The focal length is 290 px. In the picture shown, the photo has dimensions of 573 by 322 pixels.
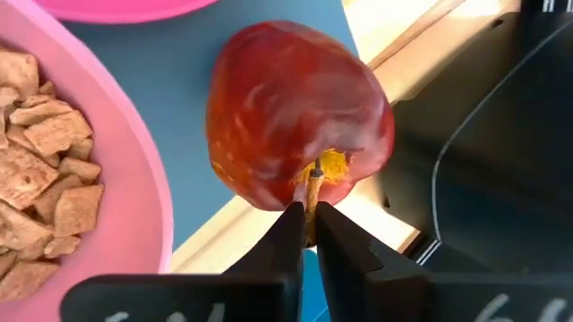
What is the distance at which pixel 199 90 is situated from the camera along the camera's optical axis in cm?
15.3

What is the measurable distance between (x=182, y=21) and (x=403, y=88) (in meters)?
0.19

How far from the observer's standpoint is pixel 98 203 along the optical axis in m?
0.11

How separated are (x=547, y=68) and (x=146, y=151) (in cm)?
28.9

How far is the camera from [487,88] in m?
0.23

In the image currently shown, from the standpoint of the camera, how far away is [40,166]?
0.337 ft

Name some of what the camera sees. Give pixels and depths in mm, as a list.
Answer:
- red apple (295, 117): 96 mm

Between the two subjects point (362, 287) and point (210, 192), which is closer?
point (362, 287)

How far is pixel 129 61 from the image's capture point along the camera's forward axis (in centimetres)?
13.1

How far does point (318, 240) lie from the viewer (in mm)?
97

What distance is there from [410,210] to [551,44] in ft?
0.59

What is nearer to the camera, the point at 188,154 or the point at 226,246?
the point at 188,154

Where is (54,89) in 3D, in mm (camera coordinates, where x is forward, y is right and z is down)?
(99, -79, -25)

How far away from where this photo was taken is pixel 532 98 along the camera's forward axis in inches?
8.08

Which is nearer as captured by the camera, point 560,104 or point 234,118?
point 234,118

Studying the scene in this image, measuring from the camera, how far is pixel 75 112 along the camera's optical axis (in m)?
0.10

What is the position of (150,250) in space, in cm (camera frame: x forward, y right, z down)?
(9.3, -4.3, 2.8)

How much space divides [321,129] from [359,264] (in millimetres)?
47
